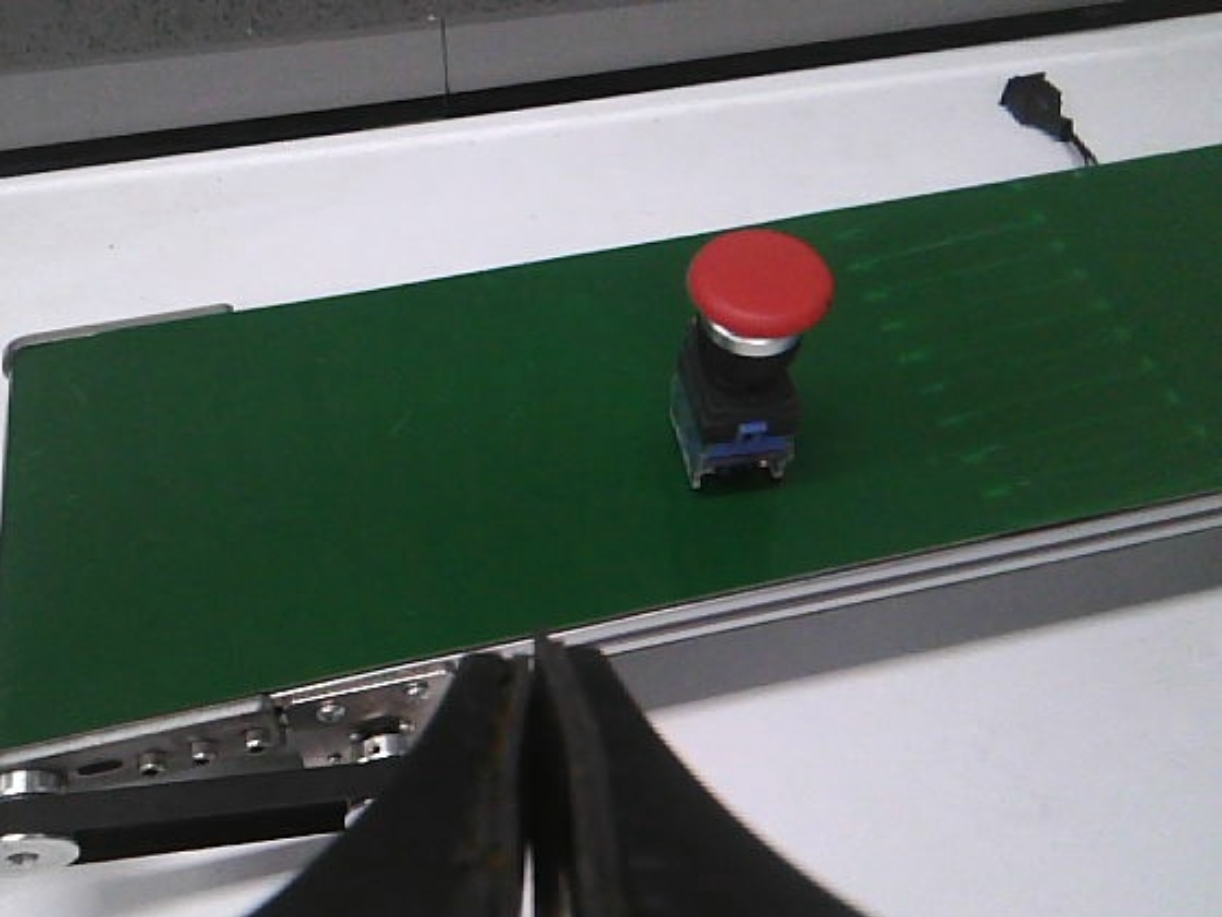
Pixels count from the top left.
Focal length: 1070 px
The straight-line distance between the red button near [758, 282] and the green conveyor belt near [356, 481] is 0.140 m.
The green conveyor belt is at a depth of 0.340 m.
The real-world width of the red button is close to 0.036 m.
